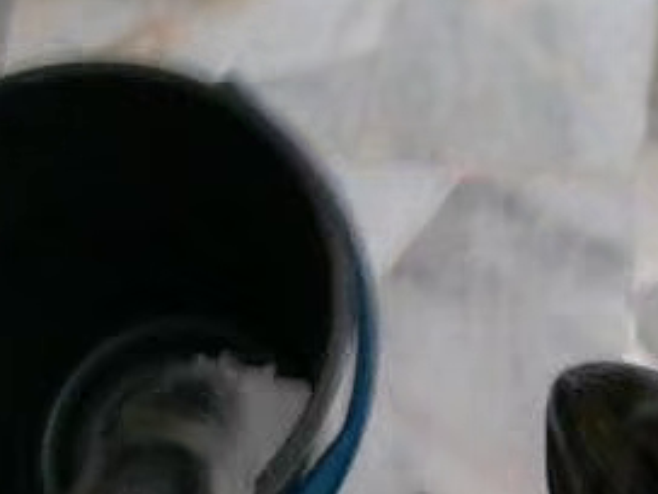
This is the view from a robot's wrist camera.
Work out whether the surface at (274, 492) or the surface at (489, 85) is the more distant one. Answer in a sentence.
The surface at (489, 85) is deeper.
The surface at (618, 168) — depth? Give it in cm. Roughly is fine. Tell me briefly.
Somewhere near 83 centimetres.
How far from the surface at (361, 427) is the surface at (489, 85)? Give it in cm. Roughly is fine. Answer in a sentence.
It's about 44 centimetres.
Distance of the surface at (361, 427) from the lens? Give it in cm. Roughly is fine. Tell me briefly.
Roughly 50 centimetres from the viewpoint.
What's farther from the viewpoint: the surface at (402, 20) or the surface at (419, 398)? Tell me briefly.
Probably the surface at (402, 20).
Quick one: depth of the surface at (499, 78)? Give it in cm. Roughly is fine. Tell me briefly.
About 87 centimetres from the camera.
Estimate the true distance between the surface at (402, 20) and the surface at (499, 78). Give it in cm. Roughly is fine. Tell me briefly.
Around 10 centimetres, point to point.
